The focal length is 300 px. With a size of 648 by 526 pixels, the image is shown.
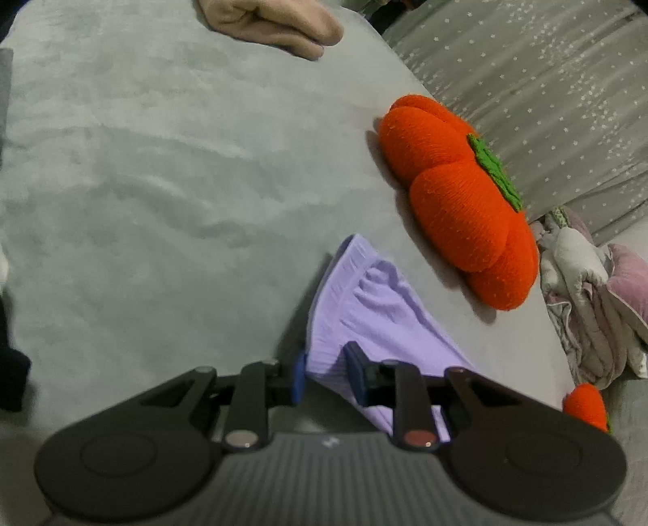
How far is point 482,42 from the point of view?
4.744ft

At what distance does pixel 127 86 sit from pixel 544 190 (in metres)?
2.42

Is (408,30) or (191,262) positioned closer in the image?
(191,262)

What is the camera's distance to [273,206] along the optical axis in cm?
21.4

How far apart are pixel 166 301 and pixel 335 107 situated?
34.0 cm

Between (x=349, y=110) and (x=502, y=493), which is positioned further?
(x=349, y=110)

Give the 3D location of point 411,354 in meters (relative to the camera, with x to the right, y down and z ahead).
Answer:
(0.052, 0.050, 0.187)

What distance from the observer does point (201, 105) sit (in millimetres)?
206

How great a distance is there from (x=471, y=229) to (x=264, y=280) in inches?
9.45

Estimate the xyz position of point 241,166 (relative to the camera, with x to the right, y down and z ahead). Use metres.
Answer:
(-0.067, -0.083, 0.209)

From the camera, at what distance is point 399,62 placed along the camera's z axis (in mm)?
985

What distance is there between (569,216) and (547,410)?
7.510 feet

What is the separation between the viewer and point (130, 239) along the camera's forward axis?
0.442 ft

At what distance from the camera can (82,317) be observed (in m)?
0.10

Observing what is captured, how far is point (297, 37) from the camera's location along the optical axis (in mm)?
344

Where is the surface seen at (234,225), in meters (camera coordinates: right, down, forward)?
(-0.062, -0.033, 0.184)

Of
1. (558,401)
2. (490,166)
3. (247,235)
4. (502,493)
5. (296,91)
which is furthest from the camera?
(558,401)

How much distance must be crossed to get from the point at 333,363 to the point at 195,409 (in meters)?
0.09

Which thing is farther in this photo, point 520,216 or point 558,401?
point 558,401

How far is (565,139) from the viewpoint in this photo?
1.50 m

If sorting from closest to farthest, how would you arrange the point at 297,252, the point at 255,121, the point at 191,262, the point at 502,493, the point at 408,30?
the point at 502,493
the point at 191,262
the point at 297,252
the point at 255,121
the point at 408,30

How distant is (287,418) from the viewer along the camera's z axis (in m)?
0.15

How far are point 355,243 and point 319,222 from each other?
0.04 metres
